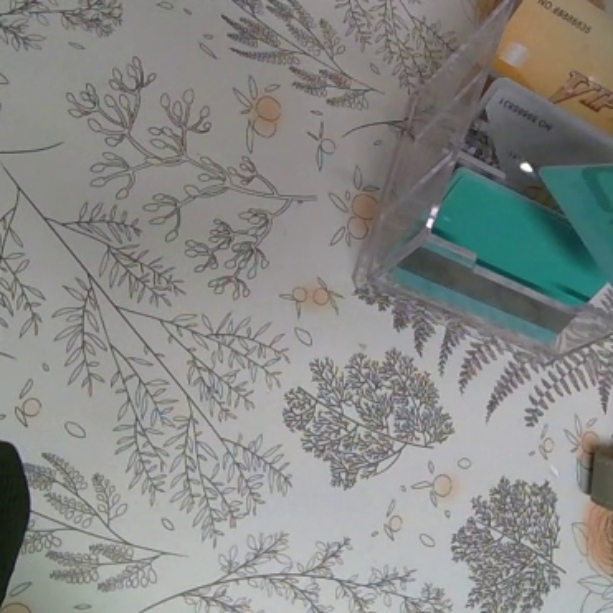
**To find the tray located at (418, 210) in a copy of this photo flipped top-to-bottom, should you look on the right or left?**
right

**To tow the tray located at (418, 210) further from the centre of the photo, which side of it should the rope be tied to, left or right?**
right

